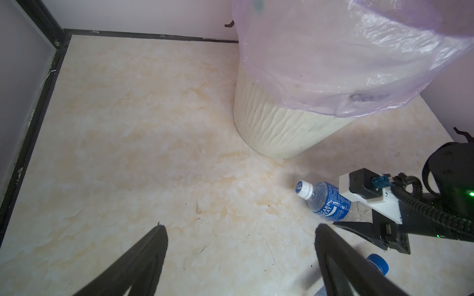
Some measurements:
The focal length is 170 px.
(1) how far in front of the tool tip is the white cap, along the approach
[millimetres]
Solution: 192
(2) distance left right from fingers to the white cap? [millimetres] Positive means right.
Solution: 131
